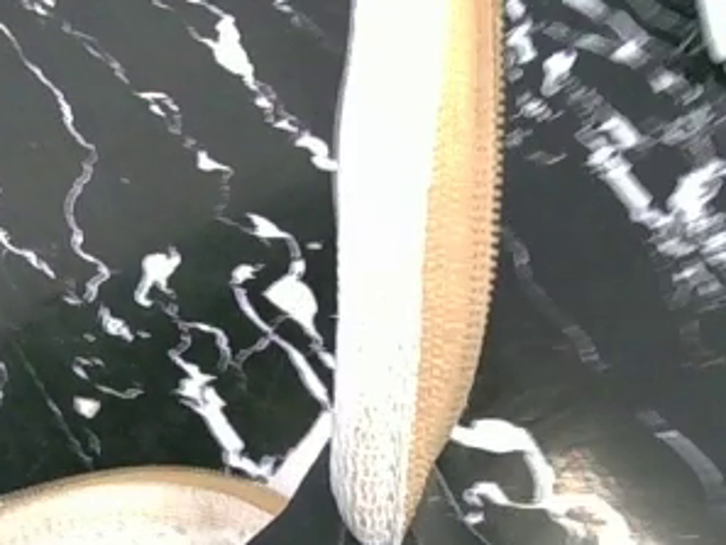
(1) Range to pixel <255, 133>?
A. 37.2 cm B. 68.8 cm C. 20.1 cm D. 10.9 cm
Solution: A
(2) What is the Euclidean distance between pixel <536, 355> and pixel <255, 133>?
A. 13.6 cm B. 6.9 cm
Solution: A
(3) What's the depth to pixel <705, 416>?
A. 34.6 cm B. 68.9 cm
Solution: A
